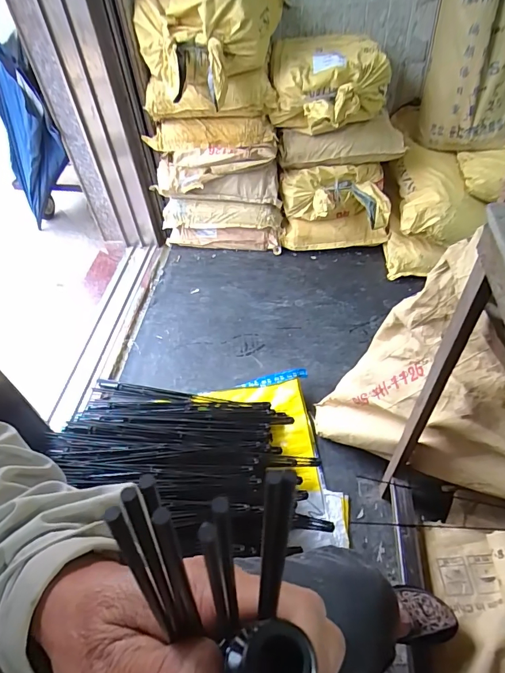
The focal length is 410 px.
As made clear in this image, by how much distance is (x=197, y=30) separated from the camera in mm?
1221

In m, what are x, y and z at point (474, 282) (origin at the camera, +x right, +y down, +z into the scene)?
(0.266, -0.065, 0.494)

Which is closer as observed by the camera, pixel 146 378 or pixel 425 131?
pixel 146 378

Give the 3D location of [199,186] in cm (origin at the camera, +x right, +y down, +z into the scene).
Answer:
(-19.8, -56.5, 154.6)

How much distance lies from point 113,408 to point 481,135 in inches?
61.46

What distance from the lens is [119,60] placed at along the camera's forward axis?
1.454 meters

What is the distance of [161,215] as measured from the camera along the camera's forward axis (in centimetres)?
170.9

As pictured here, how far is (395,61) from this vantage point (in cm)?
159.3

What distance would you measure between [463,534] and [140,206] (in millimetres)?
1649

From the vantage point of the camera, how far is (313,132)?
4.544 ft

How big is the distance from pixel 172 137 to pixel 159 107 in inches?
4.15

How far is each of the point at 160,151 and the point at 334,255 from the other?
793 millimetres

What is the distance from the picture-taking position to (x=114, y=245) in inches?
77.19

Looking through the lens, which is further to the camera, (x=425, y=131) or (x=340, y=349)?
(x=425, y=131)

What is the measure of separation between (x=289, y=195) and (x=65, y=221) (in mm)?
1394

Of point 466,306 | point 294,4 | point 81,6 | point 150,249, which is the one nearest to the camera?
point 466,306

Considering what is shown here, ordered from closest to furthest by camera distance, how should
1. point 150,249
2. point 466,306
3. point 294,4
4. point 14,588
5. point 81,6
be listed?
point 14,588
point 466,306
point 81,6
point 294,4
point 150,249

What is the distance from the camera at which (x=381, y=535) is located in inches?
38.31

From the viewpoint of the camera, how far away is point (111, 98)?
1.565 m

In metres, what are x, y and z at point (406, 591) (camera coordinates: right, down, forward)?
(0.282, 0.464, 0.750)

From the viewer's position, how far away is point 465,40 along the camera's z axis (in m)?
1.269

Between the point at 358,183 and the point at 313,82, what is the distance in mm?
371

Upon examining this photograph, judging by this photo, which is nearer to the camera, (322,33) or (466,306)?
(466,306)
